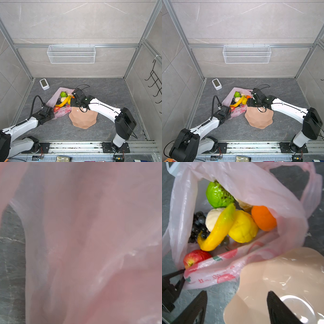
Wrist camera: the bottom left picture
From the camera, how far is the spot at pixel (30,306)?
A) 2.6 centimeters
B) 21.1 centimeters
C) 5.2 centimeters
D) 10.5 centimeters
D
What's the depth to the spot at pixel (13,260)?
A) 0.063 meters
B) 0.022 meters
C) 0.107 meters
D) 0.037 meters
C
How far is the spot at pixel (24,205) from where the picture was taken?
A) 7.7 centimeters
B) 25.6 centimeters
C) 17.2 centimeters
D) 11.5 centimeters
D
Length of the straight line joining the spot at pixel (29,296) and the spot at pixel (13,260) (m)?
0.025 meters.
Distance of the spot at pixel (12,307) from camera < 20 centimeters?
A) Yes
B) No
A
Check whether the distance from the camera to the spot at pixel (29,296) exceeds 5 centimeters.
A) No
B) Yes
B
